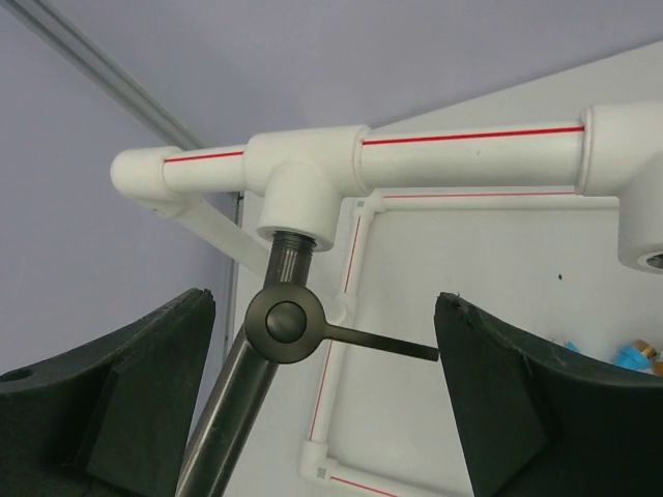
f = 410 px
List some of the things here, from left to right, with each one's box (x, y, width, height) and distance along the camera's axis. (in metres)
- white pipe frame: [111, 104, 552, 393], 0.136 m
- dark metal pipe: [176, 232, 139, 265], 0.177 m
- black round valve handle: [243, 283, 196, 80], 0.171 m
- blue plastic object: [613, 345, 38, 26], 0.411 m

